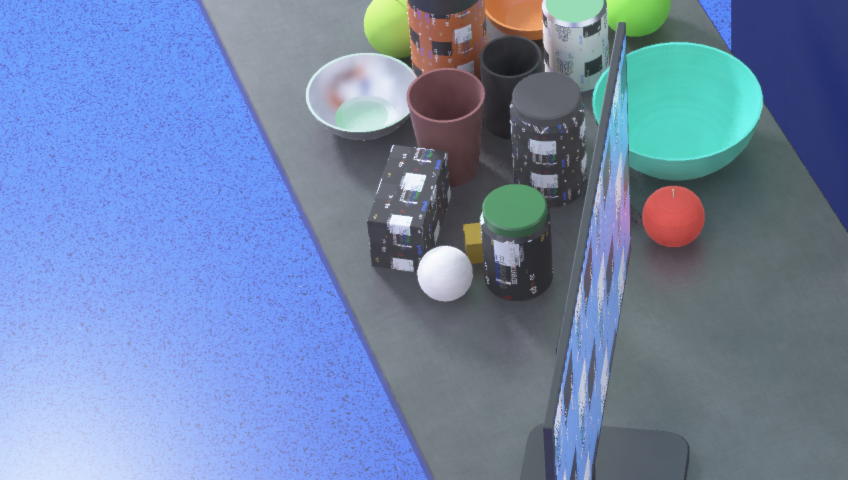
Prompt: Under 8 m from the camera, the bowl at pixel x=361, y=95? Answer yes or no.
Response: yes

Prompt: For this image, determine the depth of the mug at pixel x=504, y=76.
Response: 3.8 m

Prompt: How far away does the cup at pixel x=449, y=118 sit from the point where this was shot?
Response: 3.8 m

